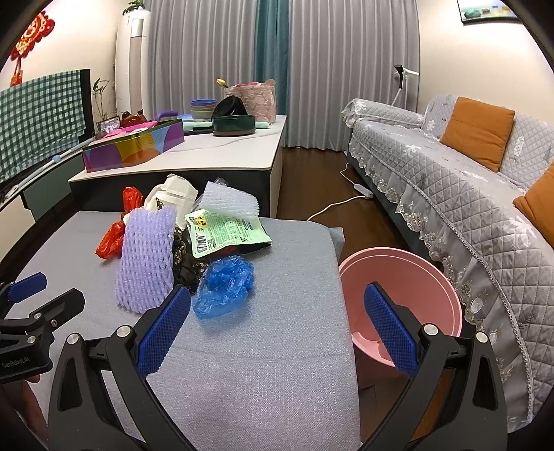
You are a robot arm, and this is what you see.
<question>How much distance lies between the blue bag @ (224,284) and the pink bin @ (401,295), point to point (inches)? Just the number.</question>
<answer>15.0</answer>
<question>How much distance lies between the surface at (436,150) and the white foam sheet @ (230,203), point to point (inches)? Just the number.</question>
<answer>37.6</answer>
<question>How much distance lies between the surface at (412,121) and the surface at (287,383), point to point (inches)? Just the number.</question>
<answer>76.8</answer>
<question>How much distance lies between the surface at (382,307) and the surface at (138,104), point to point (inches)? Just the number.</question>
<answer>90.3</answer>
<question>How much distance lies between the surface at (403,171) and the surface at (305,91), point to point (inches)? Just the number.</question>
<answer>60.9</answer>
